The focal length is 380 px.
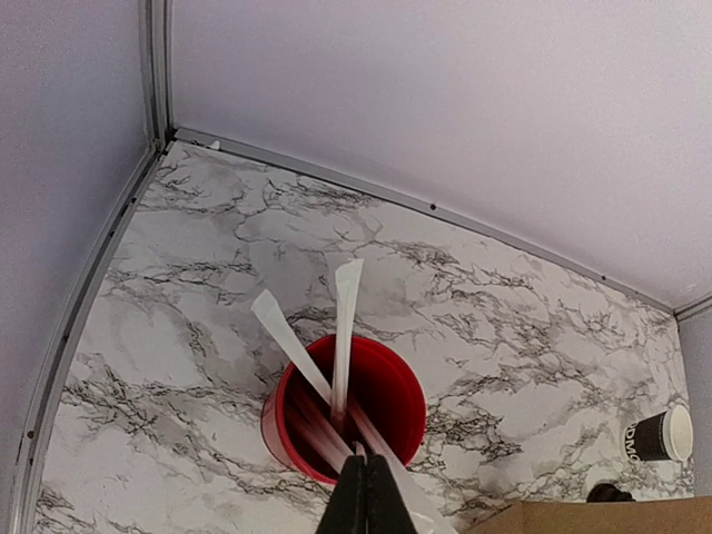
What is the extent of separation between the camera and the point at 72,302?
0.371 m

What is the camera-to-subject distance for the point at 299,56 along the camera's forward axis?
0.387m

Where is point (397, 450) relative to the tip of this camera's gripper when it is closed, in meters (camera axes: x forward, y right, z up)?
(0.165, 0.025, -0.077)

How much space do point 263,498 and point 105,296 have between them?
273mm

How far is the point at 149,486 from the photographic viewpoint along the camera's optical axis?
28.4 cm

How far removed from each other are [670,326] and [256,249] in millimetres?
906

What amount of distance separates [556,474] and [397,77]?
1.840 feet

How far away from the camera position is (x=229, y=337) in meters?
0.380

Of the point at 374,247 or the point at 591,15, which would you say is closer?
the point at 591,15

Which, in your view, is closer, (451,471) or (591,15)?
(591,15)

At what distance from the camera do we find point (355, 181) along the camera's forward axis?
538 mm

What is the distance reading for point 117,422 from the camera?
11.82 inches

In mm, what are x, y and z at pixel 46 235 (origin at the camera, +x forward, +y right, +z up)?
(295, -330, 41)

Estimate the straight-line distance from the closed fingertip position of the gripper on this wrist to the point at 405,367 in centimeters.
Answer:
17.6

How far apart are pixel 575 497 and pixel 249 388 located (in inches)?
18.73

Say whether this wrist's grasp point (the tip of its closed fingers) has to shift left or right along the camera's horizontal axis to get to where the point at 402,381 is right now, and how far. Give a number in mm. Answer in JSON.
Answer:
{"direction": "right", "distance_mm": 29}

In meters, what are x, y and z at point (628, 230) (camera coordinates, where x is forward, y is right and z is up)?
(0.550, 0.470, 0.077)

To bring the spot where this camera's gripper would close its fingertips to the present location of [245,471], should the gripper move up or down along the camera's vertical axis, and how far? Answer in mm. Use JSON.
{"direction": "down", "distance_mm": 141}

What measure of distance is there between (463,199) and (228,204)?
1.135 feet

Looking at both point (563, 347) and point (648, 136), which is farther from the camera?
point (563, 347)

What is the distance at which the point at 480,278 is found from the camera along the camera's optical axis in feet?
1.736

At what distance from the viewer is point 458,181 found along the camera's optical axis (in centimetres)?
53.2

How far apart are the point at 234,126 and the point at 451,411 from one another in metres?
0.481

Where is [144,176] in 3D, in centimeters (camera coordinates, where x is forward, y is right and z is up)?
(47.2, -31.8, 14.3)

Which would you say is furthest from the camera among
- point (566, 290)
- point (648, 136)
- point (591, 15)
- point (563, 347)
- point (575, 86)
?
point (566, 290)

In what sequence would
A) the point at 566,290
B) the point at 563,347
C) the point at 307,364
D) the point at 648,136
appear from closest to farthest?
the point at 307,364, the point at 648,136, the point at 563,347, the point at 566,290

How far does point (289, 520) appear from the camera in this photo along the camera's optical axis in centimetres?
31.5
